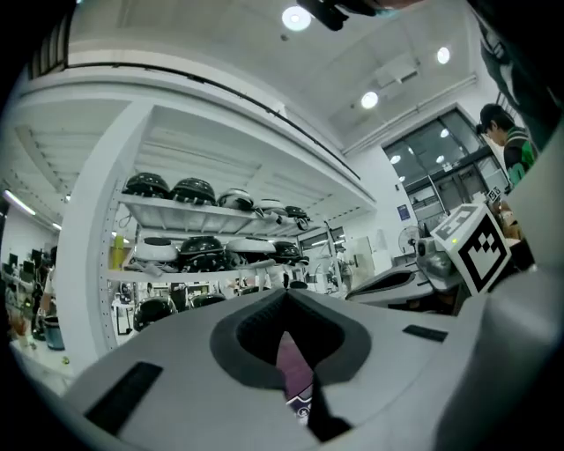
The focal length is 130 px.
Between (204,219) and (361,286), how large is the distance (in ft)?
3.56

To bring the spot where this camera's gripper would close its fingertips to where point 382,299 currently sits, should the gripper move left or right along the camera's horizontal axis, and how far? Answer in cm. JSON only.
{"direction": "right", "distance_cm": 9.9}

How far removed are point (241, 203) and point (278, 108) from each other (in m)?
3.62

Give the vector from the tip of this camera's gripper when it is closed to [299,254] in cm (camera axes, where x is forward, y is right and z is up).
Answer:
(104.6, 12.7, -22.3)

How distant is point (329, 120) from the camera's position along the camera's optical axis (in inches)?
147.55

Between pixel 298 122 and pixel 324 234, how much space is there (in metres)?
4.29

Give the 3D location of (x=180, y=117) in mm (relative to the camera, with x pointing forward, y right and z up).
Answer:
(759, -859, 876)

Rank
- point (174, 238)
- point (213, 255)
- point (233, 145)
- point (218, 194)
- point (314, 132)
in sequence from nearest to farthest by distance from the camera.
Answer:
point (213, 255) → point (174, 238) → point (233, 145) → point (218, 194) → point (314, 132)

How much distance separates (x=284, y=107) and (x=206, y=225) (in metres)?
3.55

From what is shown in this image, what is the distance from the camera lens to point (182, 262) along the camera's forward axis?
68.3 centimetres

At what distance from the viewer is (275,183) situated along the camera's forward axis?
2.39m

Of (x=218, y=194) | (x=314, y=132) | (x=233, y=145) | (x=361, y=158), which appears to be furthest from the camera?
(x=361, y=158)

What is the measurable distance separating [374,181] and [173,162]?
5273 millimetres

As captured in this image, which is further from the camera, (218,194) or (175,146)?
(218,194)

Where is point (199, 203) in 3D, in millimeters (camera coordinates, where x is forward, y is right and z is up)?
(740, -521, 118)

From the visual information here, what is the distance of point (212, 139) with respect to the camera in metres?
1.06

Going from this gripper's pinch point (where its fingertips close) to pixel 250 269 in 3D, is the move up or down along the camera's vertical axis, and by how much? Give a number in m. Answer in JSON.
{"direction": "down", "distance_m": 0.249}

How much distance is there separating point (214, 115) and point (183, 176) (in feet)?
4.14

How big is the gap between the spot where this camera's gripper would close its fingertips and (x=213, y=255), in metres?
0.77

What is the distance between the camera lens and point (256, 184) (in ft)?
6.96

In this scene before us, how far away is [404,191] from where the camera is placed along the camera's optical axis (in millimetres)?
3197

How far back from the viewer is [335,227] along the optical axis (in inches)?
193.13

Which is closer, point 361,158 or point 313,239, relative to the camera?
point 361,158

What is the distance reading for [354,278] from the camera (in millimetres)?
3538

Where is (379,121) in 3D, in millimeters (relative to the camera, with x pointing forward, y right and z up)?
(3386, 3338, 3543)

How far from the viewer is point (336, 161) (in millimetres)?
2185

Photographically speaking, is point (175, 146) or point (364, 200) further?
point (364, 200)
